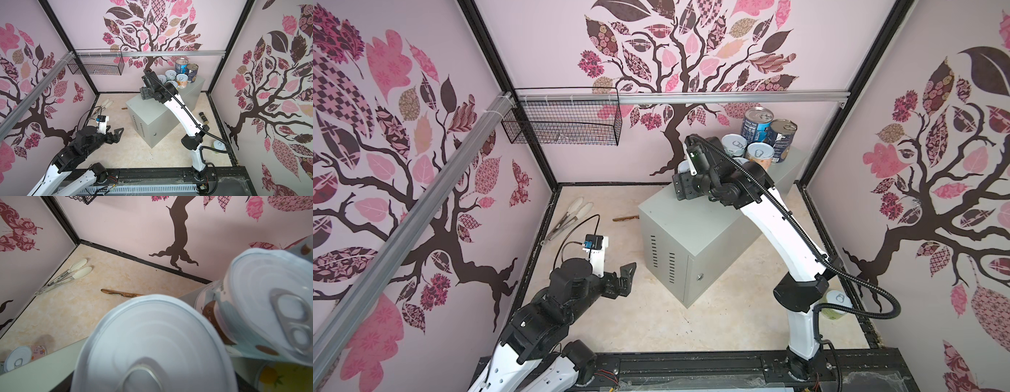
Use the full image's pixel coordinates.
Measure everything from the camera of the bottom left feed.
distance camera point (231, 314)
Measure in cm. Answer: About 7.1cm from the camera.
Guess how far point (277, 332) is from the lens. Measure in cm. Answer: 6.2cm from the camera.
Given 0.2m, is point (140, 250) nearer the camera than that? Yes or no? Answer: No
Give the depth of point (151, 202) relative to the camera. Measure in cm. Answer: 38.3cm.
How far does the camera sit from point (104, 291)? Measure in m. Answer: Around 0.513m.
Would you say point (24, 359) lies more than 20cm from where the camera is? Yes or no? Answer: Yes
